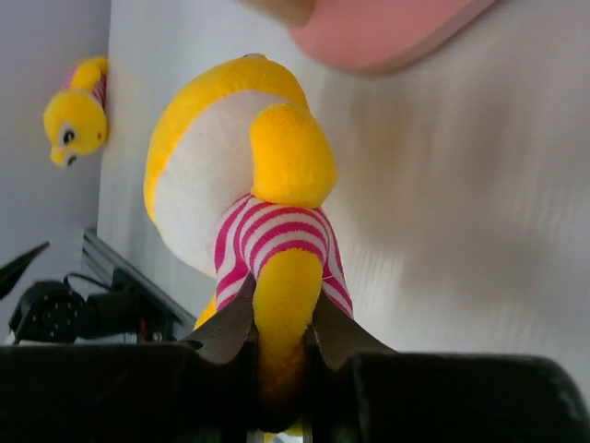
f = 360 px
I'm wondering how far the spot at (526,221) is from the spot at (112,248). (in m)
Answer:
0.623 m
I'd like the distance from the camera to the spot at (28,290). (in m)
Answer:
0.447 m
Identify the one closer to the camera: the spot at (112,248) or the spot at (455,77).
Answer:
The spot at (455,77)
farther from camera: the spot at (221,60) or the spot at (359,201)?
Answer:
The spot at (221,60)
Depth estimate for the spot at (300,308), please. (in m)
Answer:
0.095 m
